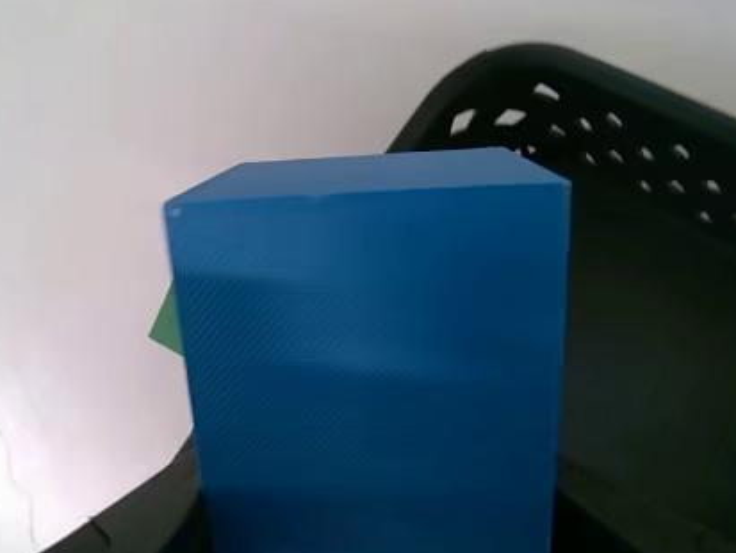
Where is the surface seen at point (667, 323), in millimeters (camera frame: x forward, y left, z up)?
(284, -116, -19)

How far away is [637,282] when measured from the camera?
11.41 inches

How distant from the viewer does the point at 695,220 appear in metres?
0.29

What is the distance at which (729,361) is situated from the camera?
0.902 feet

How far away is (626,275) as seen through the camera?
29.0 centimetres

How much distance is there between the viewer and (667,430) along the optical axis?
0.28 m

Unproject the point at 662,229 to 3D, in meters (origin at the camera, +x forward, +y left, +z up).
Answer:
(0.292, -0.116, 0.018)

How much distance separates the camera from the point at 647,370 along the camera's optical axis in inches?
11.11

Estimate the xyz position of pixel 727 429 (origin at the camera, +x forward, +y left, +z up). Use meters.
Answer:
(0.270, -0.134, -0.057)

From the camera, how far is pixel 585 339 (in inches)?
11.40

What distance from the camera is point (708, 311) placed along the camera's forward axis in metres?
0.28

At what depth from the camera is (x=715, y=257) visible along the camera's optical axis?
284mm
